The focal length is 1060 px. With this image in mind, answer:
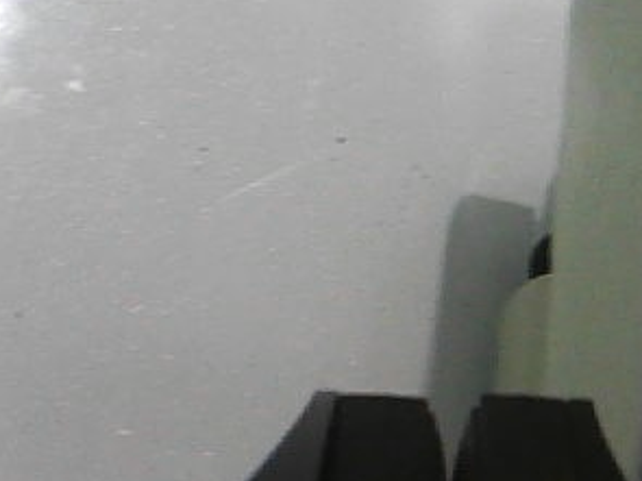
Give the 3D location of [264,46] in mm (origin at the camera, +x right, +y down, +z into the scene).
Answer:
(-18, -61, 343)

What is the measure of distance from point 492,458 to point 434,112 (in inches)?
10.53

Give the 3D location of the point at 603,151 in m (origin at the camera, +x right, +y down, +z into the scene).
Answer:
(0.048, -0.015, 0.177)

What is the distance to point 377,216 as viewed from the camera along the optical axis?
0.343 meters

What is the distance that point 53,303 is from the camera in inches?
11.93

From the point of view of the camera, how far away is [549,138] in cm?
37.2

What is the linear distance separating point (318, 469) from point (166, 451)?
8.38 inches

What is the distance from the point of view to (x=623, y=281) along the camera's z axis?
163 mm

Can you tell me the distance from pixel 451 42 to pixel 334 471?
286mm

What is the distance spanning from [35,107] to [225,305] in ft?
0.252

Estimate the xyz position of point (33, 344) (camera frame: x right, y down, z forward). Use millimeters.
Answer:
(-76, 28, 299)

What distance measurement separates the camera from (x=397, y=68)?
14.10 inches

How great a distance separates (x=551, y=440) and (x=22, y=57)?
248mm

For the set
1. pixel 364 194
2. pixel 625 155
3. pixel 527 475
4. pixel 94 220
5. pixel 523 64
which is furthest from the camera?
pixel 523 64

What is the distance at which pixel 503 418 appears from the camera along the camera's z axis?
0.353 ft

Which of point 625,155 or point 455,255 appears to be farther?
point 455,255

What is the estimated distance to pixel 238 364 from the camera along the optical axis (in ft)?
1.038

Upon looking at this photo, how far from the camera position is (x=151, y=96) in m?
0.326

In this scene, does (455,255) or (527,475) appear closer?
(527,475)

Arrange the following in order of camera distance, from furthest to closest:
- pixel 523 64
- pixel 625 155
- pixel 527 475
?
pixel 523 64 → pixel 625 155 → pixel 527 475

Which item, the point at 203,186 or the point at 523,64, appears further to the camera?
the point at 523,64

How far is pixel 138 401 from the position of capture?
0.999 feet

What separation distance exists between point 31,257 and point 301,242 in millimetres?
77
